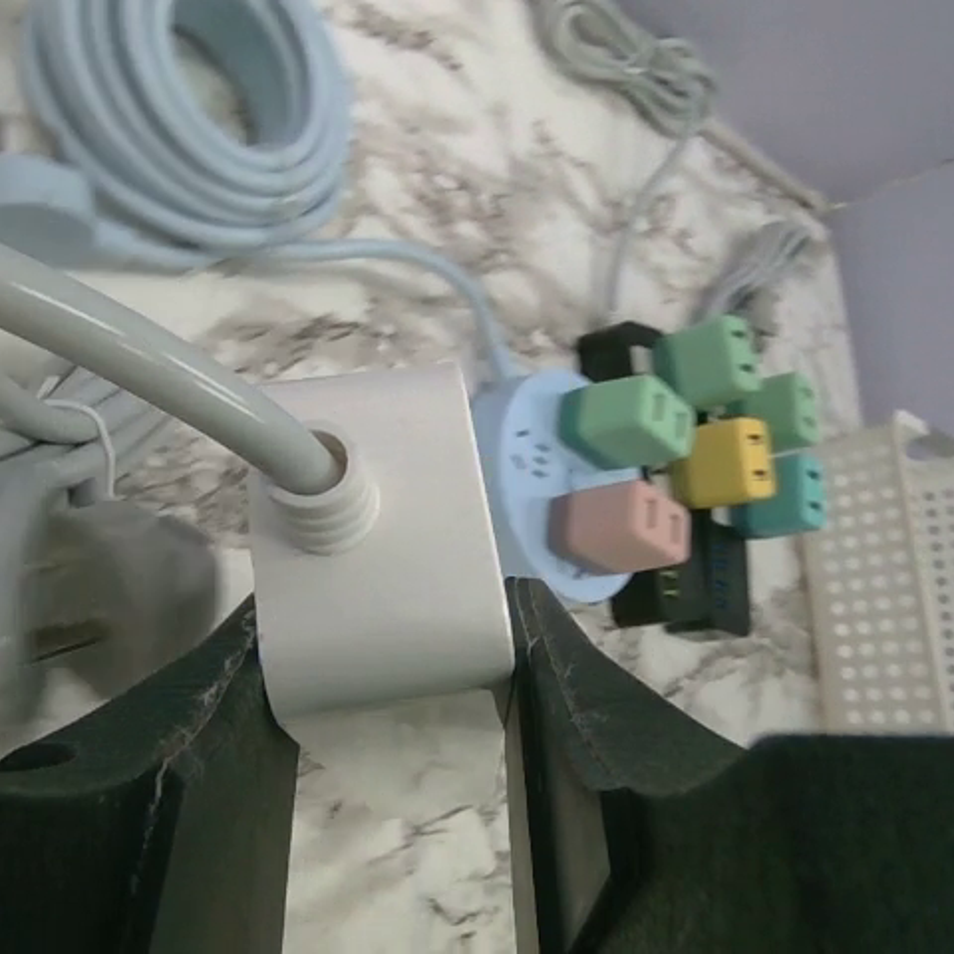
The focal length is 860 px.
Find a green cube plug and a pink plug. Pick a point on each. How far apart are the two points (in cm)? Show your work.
Green cube plug: pixel (629, 422), depth ≈ 36.1 cm
Pink plug: pixel (617, 525), depth ≈ 34.2 cm
Gap across the image ≈ 4.3 cm
Depth gap = 36.1 - 34.2 = 1.9 cm
Total distance = sqrt(gap across the image^2 + depth gap^2) = sqrt(4.3^2 + 1.9^2) = 4.7 cm
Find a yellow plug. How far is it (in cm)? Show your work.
Position in the image: (722, 477)
Edge pixels: (670, 470), (770, 456)
Apparent size = sqrt((770 - 670)^2 + (470 - 456)^2) = 101 px
Actual size ≈ 4.9 cm
Distance from the camera = focal length * actual size / apparent size = 860 * 4.9 / 101 = 41.7 cm
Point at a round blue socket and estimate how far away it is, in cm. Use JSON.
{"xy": [535, 472], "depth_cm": 37.1}
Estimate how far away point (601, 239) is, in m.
0.507
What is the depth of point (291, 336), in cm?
32.6
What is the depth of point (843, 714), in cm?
59.3
